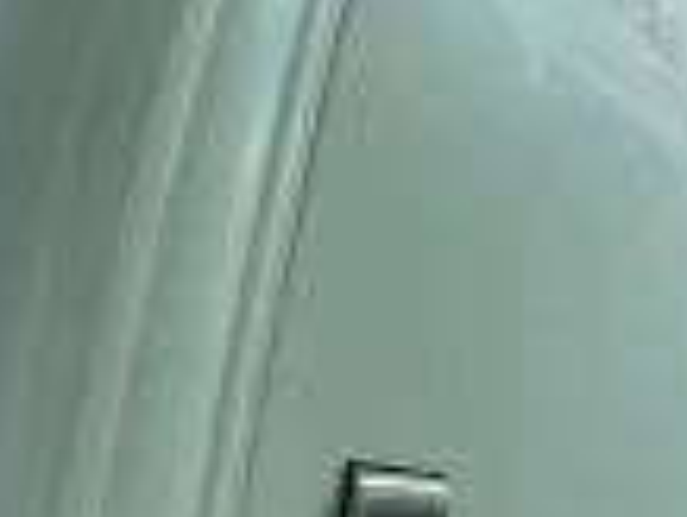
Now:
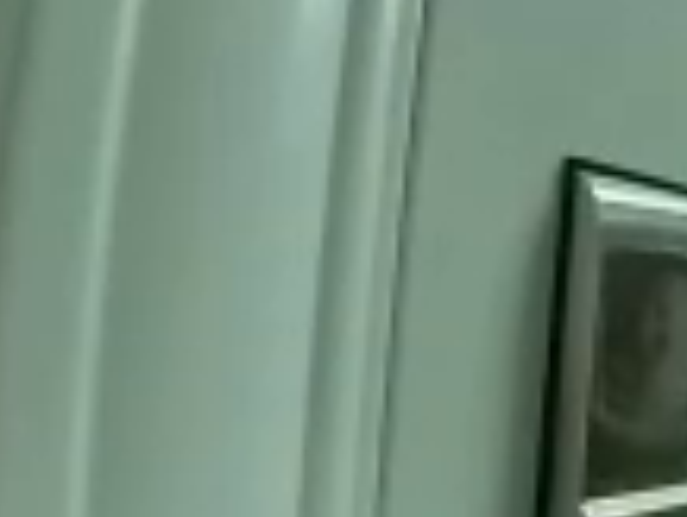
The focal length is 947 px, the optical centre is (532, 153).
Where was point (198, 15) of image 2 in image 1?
[139, 410]
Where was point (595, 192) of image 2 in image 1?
[366, 485]
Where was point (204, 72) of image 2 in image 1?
[140, 437]
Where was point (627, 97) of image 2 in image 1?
[394, 412]
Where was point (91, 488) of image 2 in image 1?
out of view
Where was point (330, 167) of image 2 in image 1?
[202, 474]
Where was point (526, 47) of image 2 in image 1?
[325, 389]
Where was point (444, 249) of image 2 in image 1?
[265, 513]
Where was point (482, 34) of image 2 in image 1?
[297, 386]
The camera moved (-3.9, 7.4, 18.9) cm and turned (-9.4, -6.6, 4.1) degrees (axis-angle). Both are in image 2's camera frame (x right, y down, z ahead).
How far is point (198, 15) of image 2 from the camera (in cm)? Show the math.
Match in image 1: (139, 410)
Lens distortion: too large to triangulate
Depth by eye ≈ 17.3 cm
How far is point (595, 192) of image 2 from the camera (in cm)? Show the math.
Match in image 1: (366, 485)
Lens distortion: too large to triangulate
Depth by eye ≈ 28.1 cm
